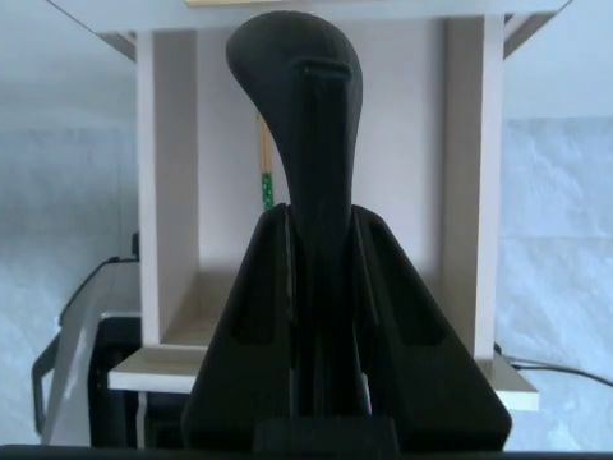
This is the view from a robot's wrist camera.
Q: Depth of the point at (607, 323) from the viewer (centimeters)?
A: The depth is 90.9 centimeters.
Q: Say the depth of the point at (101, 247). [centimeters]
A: The camera is 93.8 centimeters from the point at (101, 247).
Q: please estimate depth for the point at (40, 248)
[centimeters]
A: The depth is 95.8 centimeters.
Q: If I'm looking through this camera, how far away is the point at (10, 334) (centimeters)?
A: 100.3 centimeters, roughly.
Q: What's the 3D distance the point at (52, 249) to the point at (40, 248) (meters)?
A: Roughly 0.033 meters in a straight line.
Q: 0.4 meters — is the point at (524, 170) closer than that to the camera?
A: No.
